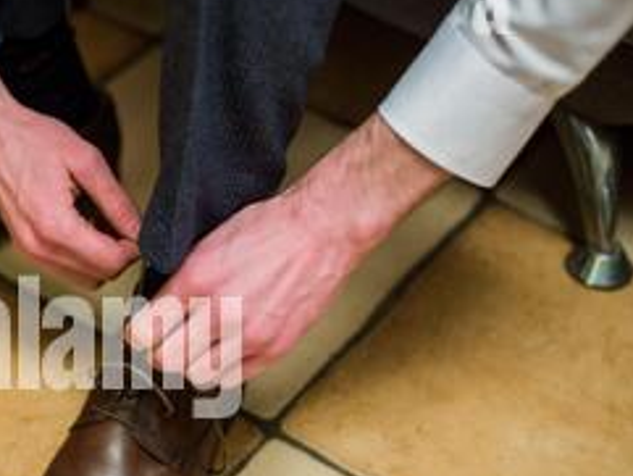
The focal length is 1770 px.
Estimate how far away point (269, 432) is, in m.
1.319
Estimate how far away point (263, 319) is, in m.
1.115
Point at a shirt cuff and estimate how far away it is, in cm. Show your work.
Pixel: (463, 109)
Opposite edges: (405, 72), (521, 148)
Size in pixels = √((521 − 405)² + (148 − 72)²) = 139 px
Actual size ≈ 8.3 cm
Depth = focal length × actual size / size in pixels = 1770 × 8.3 / 139 = 105.7 cm
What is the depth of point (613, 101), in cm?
128.6
